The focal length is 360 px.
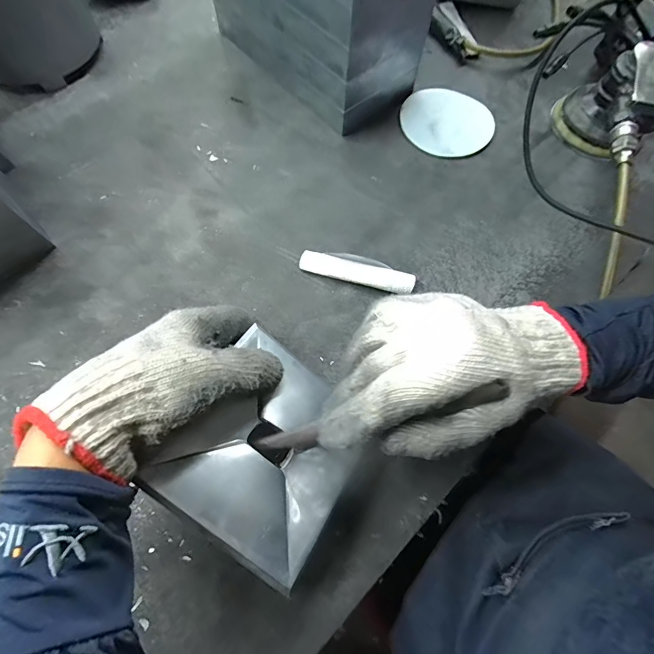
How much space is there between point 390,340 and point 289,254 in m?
0.192

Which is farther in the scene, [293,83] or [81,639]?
[293,83]

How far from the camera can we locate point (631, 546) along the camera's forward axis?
0.291 metres

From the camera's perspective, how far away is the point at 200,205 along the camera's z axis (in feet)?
1.336

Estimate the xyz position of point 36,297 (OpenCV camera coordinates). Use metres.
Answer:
(-0.292, -0.029, 0.363)

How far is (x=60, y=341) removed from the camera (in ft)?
1.133

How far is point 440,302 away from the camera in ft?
0.779

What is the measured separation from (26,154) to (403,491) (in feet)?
1.820

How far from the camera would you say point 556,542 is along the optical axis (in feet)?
1.048

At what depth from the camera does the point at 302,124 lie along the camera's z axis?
0.457 meters

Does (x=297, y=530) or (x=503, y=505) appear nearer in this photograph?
(x=297, y=530)

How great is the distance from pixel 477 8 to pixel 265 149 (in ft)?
1.475

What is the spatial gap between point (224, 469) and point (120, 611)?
0.264 ft

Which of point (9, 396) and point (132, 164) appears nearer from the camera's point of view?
point (9, 396)

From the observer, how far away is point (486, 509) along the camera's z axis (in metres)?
0.341

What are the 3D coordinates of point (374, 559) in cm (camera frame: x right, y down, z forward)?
(3.7, 18.4, 28.7)

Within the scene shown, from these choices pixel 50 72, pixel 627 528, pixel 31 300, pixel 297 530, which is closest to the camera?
pixel 297 530

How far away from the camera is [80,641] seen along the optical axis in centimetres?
14.8

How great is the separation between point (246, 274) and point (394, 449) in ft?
0.781

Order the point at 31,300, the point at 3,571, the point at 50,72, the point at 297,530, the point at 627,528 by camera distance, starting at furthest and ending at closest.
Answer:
1. the point at 50,72
2. the point at 31,300
3. the point at 627,528
4. the point at 297,530
5. the point at 3,571

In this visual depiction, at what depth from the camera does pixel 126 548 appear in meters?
0.189

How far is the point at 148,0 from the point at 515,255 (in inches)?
25.50

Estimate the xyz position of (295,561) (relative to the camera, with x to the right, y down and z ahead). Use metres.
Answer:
(-0.020, 0.151, 0.232)
